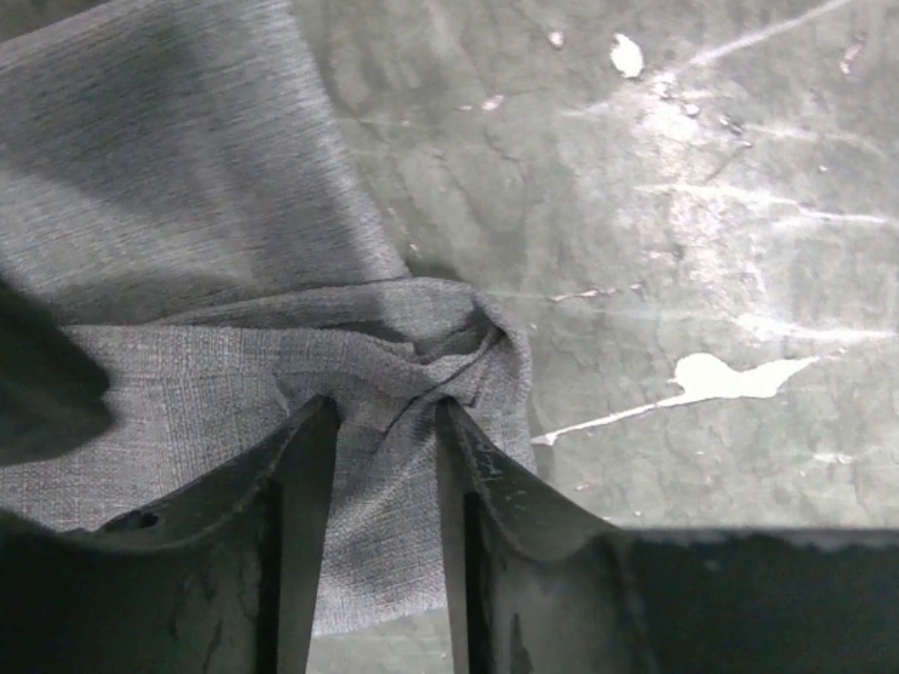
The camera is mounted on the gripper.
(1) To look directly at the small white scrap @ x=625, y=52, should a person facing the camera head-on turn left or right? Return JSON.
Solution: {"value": "left"}
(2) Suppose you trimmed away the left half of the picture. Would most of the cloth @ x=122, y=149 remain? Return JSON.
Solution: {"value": "no"}
